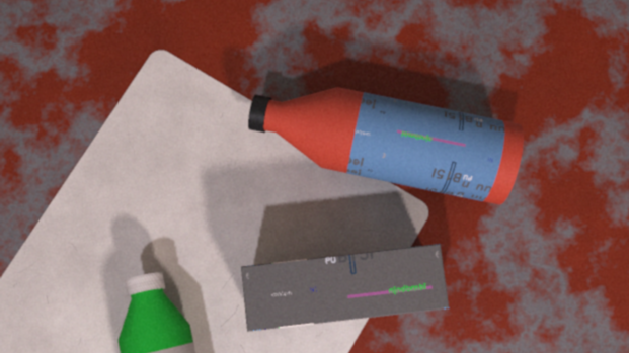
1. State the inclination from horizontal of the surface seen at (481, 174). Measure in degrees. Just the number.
36
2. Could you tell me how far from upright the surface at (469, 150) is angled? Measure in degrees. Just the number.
82
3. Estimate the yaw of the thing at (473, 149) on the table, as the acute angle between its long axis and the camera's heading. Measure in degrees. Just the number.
73
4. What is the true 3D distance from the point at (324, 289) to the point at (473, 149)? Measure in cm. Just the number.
15.9
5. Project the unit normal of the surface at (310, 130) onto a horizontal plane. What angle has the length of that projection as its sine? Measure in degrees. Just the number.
37
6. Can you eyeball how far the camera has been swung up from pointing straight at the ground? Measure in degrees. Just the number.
12
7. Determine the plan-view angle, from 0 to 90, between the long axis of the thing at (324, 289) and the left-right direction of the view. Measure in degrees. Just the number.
6
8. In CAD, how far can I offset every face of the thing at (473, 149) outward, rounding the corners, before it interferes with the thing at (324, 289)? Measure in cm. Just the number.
4.7
